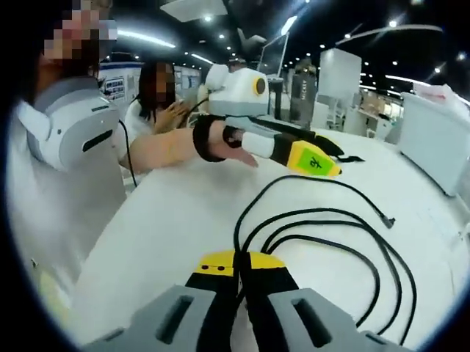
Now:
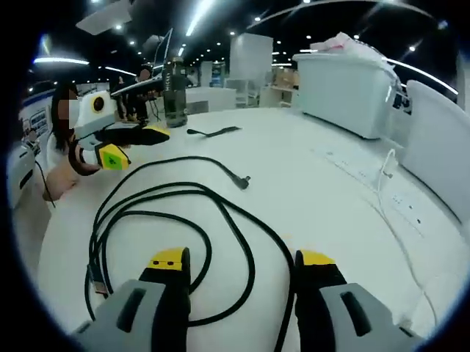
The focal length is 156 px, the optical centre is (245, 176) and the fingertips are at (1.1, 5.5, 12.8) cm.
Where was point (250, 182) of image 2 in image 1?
[391, 224]
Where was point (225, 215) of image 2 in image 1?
[386, 257]
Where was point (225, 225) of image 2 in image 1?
[386, 267]
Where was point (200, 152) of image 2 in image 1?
[343, 179]
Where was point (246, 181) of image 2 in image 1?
[392, 222]
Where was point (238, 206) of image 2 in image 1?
[395, 251]
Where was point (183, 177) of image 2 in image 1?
[341, 204]
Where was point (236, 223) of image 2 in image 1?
[396, 268]
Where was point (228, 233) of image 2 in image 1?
[389, 277]
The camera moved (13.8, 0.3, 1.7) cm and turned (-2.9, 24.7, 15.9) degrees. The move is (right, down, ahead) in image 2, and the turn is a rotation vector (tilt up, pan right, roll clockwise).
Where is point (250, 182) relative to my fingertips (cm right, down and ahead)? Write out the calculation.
In image 1: (391, 224)
Lens distortion: too large to triangulate
Depth by eye ≈ 20.8 cm
Right of the camera = (x - centre x) · depth / focal length = (250 - 245) · 20.8 / 156 = 0.7 cm
Down from the camera = (y - centre y) · depth / focal length = (182 - 176) · 20.8 / 156 = 0.8 cm
From the fingertips = (right, down, depth) - fingertips = (0.7, 0.8, 20.8) - (1.1, 5.5, 12.8) = (-0.4, -4.7, 8.0) cm
If I closed now, would that point be between the fingertips? no
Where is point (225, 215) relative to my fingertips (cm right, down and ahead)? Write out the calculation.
In image 1: (386, 257)
Lens distortion: too large to triangulate
Depth by eye ≈ 15.6 cm
Right of the camera = (x - centre x) · depth / focal length = (225 - 245) · 15.6 / 156 = -2.0 cm
Down from the camera = (y - centre y) · depth / focal length = (215 - 176) · 15.6 / 156 = 3.9 cm
From the fingertips = (right, down, depth) - fingertips = (-2.0, 3.9, 15.6) - (1.1, 5.5, 12.8) = (-3.1, -1.6, 2.8) cm
If I closed now, would that point be between the fingertips? no
